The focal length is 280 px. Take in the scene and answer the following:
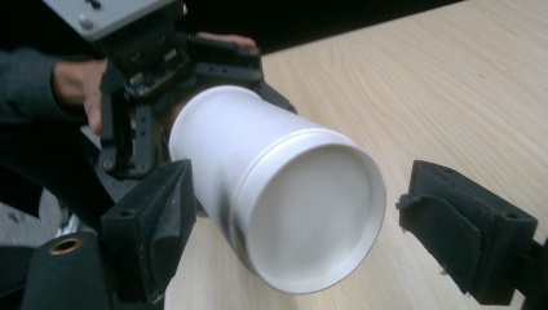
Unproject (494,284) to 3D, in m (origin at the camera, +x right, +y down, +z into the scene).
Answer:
(0.052, 0.031, 0.066)

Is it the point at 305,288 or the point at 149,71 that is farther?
the point at 149,71

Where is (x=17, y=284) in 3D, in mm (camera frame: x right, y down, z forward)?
(-284, 144, 310)

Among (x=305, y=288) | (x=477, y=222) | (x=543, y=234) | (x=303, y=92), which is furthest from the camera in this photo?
(x=303, y=92)

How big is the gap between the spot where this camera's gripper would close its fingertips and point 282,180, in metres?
0.029

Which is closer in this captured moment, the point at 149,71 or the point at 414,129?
the point at 149,71

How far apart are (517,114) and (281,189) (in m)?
0.331

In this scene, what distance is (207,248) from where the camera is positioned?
0.844 feet

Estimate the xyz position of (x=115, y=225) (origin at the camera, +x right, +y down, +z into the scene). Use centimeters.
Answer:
(-3.5, 1.6, 6.2)

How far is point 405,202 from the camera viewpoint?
0.312 feet

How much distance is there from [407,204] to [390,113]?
0.846 ft

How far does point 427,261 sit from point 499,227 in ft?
0.592

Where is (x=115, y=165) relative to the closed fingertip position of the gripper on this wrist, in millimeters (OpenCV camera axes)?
(-107, 0, 61)

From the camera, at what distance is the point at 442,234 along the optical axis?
0.259 feet

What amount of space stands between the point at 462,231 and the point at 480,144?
0.260m

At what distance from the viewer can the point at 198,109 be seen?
15.9cm

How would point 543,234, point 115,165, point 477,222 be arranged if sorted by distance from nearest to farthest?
point 477,222, point 115,165, point 543,234

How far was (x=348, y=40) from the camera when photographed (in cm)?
44.3

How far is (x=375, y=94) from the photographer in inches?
13.81

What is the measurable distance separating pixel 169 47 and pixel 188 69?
0.018 m

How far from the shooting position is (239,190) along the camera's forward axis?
0.304ft

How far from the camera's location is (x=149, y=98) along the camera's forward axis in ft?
0.616

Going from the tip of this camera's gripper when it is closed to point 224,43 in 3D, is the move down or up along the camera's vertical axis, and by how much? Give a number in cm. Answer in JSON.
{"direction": "up", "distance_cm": 8.5}

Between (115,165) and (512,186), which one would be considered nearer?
(115,165)

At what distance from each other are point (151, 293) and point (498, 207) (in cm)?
8.5

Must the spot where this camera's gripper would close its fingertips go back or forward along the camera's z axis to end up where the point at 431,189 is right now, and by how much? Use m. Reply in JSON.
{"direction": "back", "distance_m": 0.027}

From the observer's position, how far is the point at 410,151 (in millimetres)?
286
